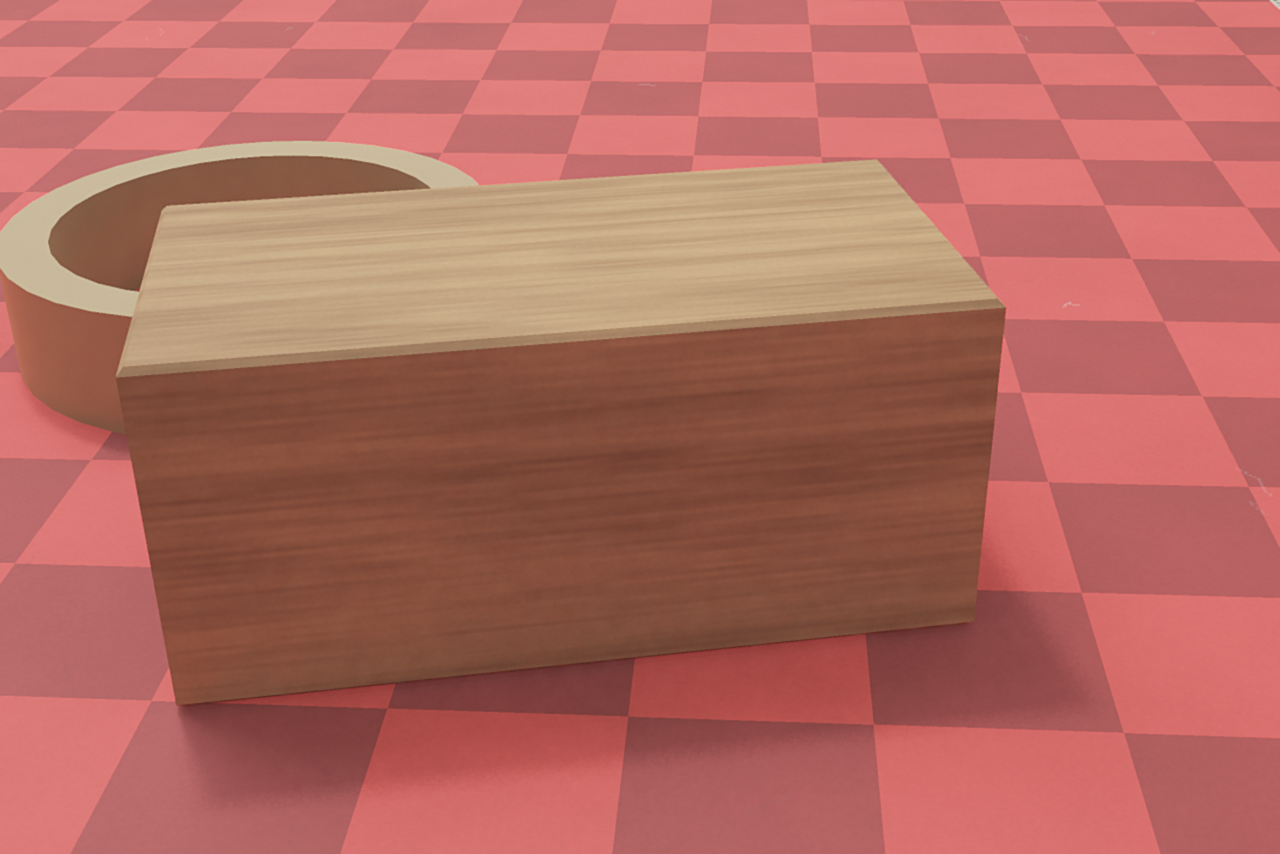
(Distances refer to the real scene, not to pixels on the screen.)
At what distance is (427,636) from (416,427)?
0.107ft

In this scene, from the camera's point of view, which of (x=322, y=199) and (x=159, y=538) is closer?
(x=159, y=538)

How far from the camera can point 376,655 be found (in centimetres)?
22.6

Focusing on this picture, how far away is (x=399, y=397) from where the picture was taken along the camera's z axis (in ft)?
0.681

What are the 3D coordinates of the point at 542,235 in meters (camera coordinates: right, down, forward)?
(-0.014, -0.028, 0.237)

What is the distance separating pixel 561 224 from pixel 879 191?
50 millimetres

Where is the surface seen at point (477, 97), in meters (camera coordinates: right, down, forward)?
(-0.047, -0.096, 0.474)

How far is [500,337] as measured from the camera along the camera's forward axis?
8.15 inches

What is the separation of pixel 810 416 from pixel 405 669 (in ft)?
0.218

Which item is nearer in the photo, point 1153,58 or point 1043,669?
point 1043,669

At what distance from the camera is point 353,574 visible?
0.219 m

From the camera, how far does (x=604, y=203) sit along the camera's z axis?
24.9 cm

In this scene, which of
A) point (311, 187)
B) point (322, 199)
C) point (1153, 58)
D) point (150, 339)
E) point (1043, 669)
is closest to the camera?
point (150, 339)

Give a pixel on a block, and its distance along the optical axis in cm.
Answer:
[554, 425], 21.3 cm

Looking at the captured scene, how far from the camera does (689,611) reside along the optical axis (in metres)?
0.230

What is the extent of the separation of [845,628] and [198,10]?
1.367ft

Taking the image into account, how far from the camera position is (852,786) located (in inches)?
8.25

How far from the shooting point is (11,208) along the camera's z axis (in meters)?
0.398
